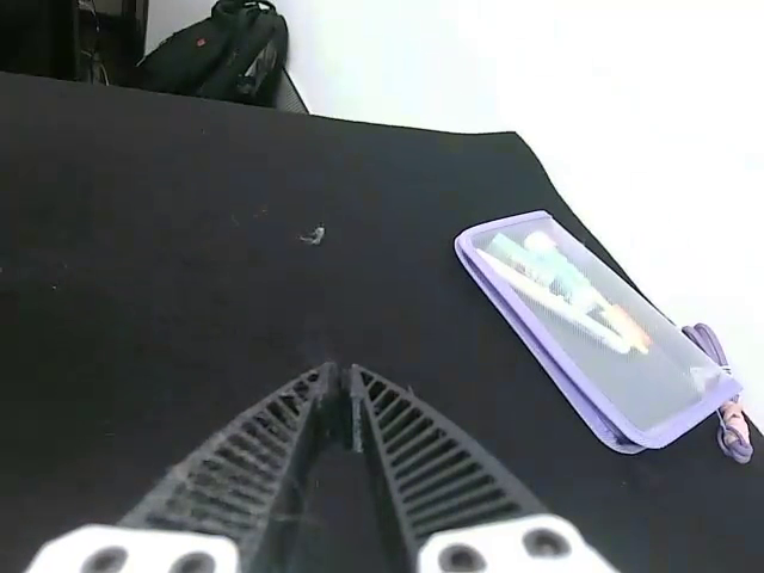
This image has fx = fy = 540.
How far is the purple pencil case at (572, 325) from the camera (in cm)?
37.0
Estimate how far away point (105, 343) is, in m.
0.273
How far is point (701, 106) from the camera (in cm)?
48.5
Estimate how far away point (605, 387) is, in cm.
36.6
